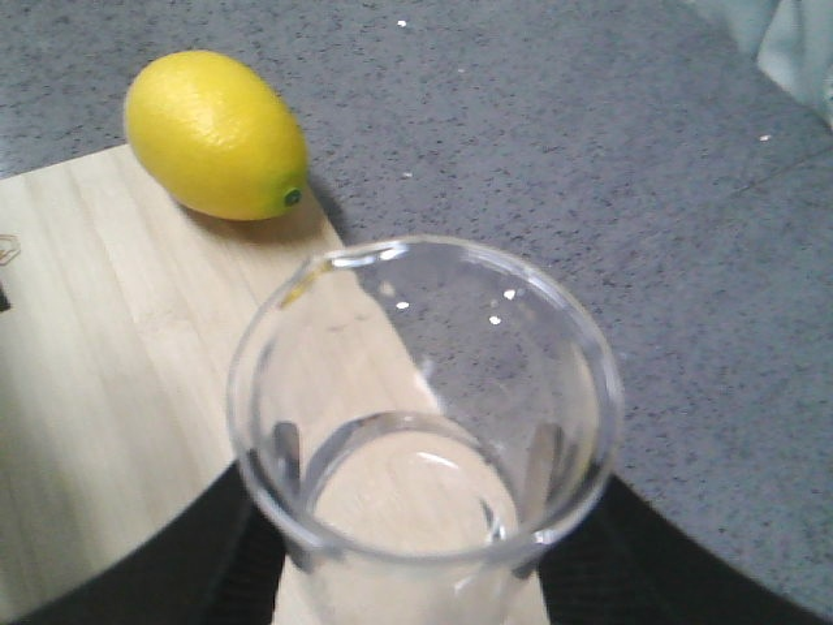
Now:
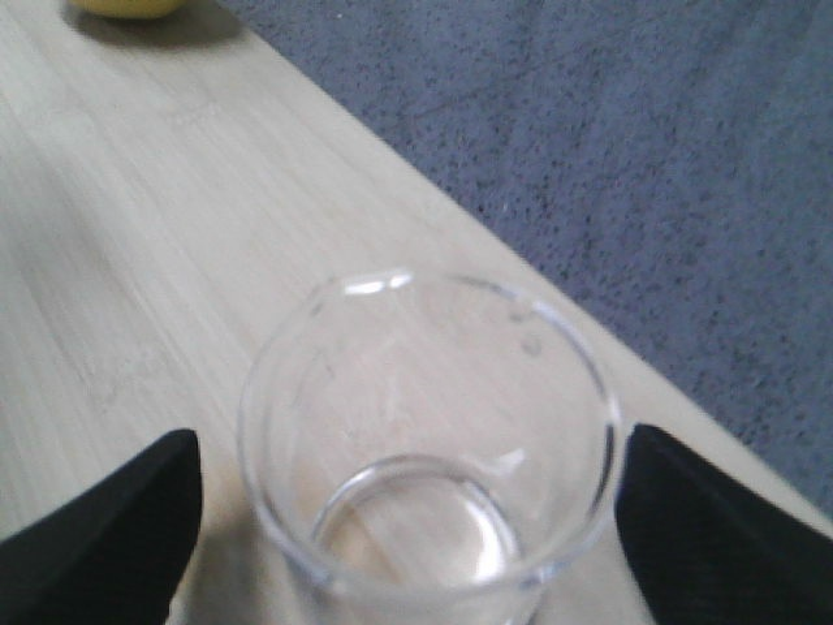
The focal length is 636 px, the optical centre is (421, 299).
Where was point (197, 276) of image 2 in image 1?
hidden
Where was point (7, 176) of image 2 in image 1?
[131, 401]
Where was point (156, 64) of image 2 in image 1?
[250, 269]
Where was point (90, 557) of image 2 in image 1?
on the gripper
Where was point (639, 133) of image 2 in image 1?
[649, 370]
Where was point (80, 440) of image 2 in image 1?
out of view
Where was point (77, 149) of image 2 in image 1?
[185, 373]
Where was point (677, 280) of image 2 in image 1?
hidden
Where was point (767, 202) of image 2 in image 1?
[736, 471]
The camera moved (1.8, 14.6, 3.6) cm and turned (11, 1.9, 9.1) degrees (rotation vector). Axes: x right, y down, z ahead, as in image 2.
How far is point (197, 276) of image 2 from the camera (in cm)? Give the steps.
In image 1: hidden, so can't triangulate
Depth by eye ≈ 17.7 cm
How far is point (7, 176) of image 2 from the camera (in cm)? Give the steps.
In image 1: (131, 401)
Lens distortion: small
Corrected for the turn = (131, 401) rotated by (-11, -1.9, -9.1) degrees = (119, 585)
Disparity in y = 585 - 176 = 409 px
Pixels from centre = 585 - 299 = 286 px
Depth = (focal length × move down - pixels from centre × move ahead) / disparity = (636 × 14.6 - 286 × 3.6) / 409 = (9285.6 - 1029.6) / 409 = 8256 / 409 = 20.2 cm
